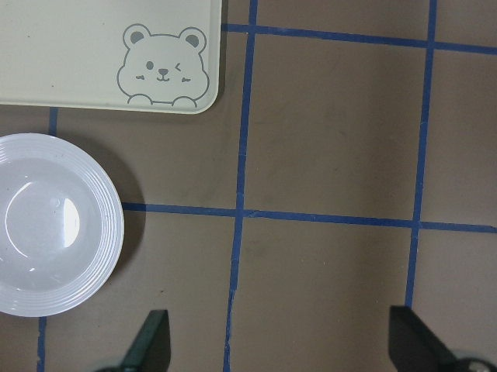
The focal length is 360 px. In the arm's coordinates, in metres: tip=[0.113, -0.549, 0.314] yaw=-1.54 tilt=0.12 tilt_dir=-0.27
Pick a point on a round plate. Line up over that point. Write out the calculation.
Round plate: pixel (63, 222)
Where the gripper would land: (252, 233)
Offset right in the picture ≈ -0.244 m
Offset up in the picture ≈ 0.020 m
Picture right, in the arm's axes = (cos(yaw), sin(yaw)) = (cos(-1.54), sin(-1.54)) = (0.031, -1.000)
Picture up, in the arm's axes = (-sin(yaw), cos(yaw)) = (1.000, 0.031)
Move = offset right × picture right + offset up × picture up = -0.244 × (0.031, -1.000) + 0.020 × (1.000, 0.031) = (0.012, 0.245) m
Target = tip + move = (0.113, -0.549) + (0.012, 0.245) = (0.125, -0.304) m
Length of the move = √(0.012² + 0.245²) = 0.245 m
Lined up already (within 0.02 m)? 0.245 ≥ 0.02, so no
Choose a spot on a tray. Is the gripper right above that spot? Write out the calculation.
Tray: pixel (137, 56)
Where the gripper would land: (252, 233)
Offset right in the picture ≈ -0.146 m
Offset up in the picture ≈ 0.233 m
Picture right, in the arm's axes = (cos(yaw), sin(yaw)) = (cos(-1.54), sin(-1.54)) = (0.031, -1.000)
Picture up, in the arm's axes = (-sin(yaw), cos(yaw)) = (1.000, 0.031)
Move = offset right × picture right + offset up × picture up = -0.146 × (0.031, -1.000) + 0.233 × (1.000, 0.031) = (0.228, 0.153) m
Target = tip + move = (0.113, -0.549) + (0.228, 0.153) = (0.341, -0.396) m
Length of the move = √(0.228² + 0.153²) = 0.275 m
Lined up (within 0.02 m)? 0.275 ≥ 0.02, so no
